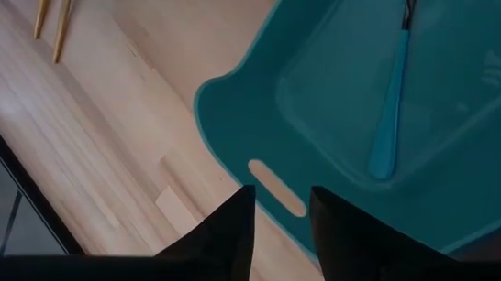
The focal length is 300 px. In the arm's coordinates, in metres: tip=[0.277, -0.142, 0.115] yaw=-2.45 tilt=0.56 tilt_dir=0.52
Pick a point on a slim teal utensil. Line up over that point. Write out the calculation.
Slim teal utensil: at (389, 121)
Going straight down, the gripper lands at: (366, 140)
Error right in the picture ≈ 0.014 m
Error up in the picture ≈ 0.015 m
Picture right, in the arm's axes = (cos(yaw), sin(yaw)) = (cos(-2.45), sin(-2.45)) = (-0.770, -0.638)
Picture up, in the arm's axes = (-sin(yaw), cos(yaw)) = (0.638, -0.770)
Move = error right × picture right + error up × picture up = 0.014 × (-0.770, -0.638) + 0.015 × (0.638, -0.770) = (-0.001, -0.020) m
New position = tip + move = (0.277, -0.142) + (-0.001, -0.020) = (0.276, -0.162) m
Length of the move = √((-0.001)² + (-0.020)²) = 0.02002 m
Lined up to begin with (within 0.02 m)? 0.02002 ≥ 0.02, so no
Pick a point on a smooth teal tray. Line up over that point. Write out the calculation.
Smooth teal tray: at (239, 102)
Going straight down, the gripper lands at: (366, 140)
Error right in the picture ≈ -0.070 m
Error up in the picture ≈ 0.028 m
Picture right, in the arm's axes = (cos(yaw), sin(yaw)) = (cos(-2.45), sin(-2.45)) = (-0.770, -0.638)
Picture up, in the arm's axes = (-sin(yaw), cos(yaw)) = (0.638, -0.770)
Move = error right × picture right + error up × picture up = -0.070 × (-0.770, -0.638) + 0.028 × (0.638, -0.770) = (0.072, 0.023) m
New position = tip + move = (0.277, -0.142) + (0.072, 0.023) = (0.349, -0.119) m
Length of the move = √(0.072² + 0.023²) = 0.076 m
Lined up to begin with (within 0.02 m)? 0.076 ≥ 0.02, so no
